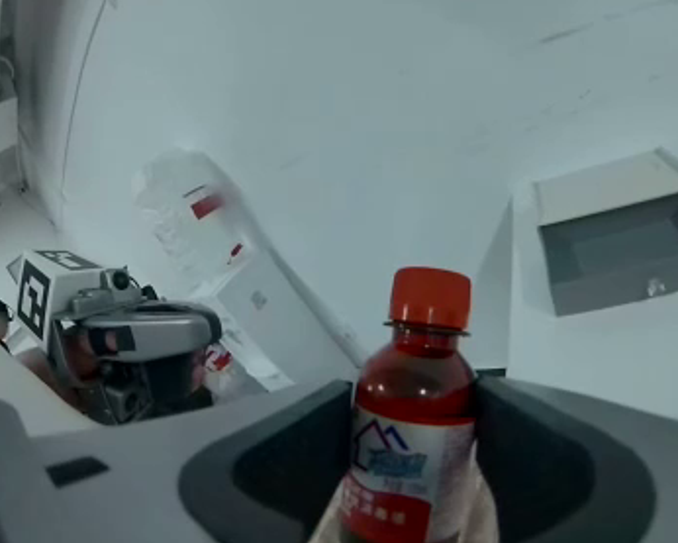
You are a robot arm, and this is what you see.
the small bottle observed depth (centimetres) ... 9.1
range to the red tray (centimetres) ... not in view
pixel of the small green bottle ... not in frame
